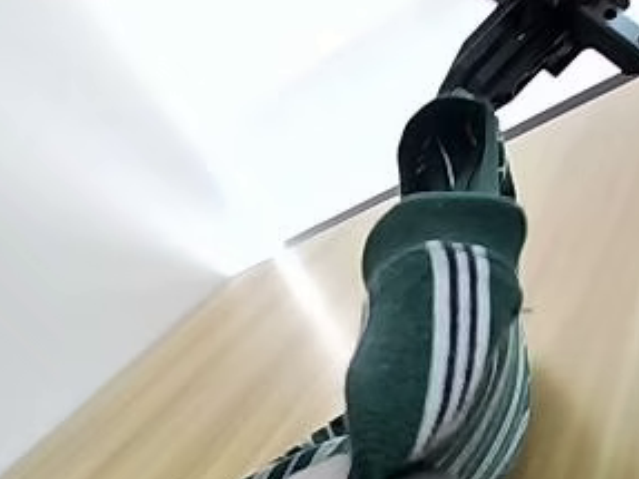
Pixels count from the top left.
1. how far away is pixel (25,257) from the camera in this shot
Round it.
about 83 centimetres
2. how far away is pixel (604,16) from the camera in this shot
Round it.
about 35 centimetres
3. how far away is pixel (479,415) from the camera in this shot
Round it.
about 10 centimetres
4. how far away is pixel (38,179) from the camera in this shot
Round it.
about 88 centimetres
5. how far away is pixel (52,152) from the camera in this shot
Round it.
about 90 centimetres
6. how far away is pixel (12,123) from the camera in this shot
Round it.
about 88 centimetres
